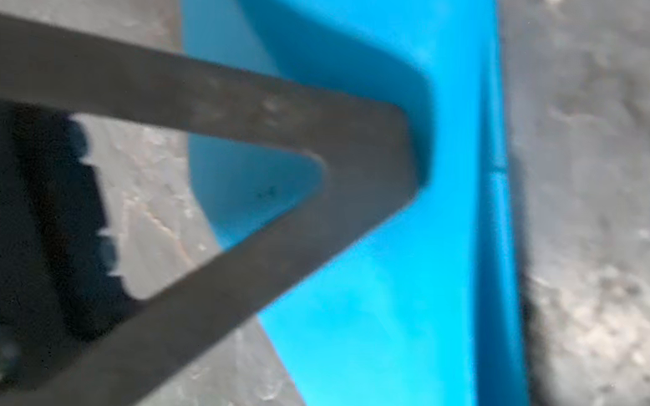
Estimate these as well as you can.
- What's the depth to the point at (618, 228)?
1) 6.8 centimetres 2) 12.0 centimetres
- 1)
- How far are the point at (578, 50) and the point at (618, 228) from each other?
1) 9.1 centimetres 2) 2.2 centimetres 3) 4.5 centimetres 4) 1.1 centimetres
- 2)
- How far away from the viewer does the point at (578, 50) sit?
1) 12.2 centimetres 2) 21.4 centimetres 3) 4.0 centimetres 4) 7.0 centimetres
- 4)
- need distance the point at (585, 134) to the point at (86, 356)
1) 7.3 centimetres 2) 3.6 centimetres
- 1)
